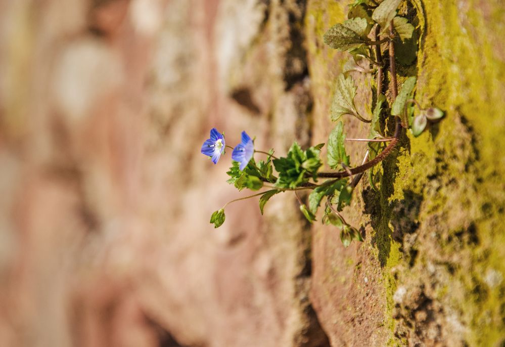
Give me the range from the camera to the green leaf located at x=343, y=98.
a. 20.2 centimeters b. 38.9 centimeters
a
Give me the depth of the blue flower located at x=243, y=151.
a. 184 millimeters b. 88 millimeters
a
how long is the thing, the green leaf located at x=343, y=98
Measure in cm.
1.3 centimeters
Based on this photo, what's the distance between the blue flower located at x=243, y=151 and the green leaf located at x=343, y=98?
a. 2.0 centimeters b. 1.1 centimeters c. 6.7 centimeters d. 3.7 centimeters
d
